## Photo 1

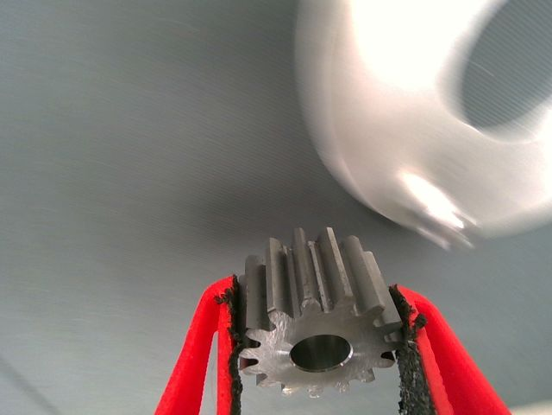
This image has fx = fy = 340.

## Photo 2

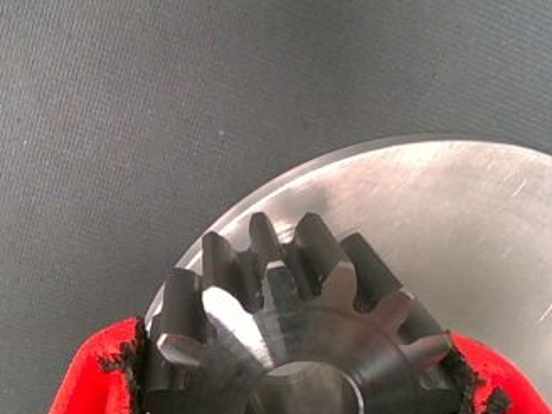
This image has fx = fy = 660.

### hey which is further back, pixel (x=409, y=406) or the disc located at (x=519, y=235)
the disc located at (x=519, y=235)

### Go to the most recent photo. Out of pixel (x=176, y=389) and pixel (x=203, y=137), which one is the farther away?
pixel (x=203, y=137)

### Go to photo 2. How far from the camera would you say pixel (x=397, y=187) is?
approx. 13.0 cm

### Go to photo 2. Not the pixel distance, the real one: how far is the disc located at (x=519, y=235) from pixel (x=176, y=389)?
approx. 8.4 cm

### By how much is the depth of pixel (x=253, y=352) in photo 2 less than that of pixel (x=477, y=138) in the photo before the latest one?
3.3 cm

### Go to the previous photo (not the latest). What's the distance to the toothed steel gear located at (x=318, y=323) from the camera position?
approx. 7.6 cm

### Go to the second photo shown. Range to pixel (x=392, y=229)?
approx. 13.3 cm

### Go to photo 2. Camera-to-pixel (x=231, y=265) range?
approx. 9.3 cm

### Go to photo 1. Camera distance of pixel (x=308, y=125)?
approx. 11.5 cm

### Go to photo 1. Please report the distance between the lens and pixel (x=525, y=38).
approx. 10.4 cm

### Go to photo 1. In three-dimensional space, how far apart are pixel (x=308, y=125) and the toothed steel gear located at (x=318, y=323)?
approx. 6.7 cm

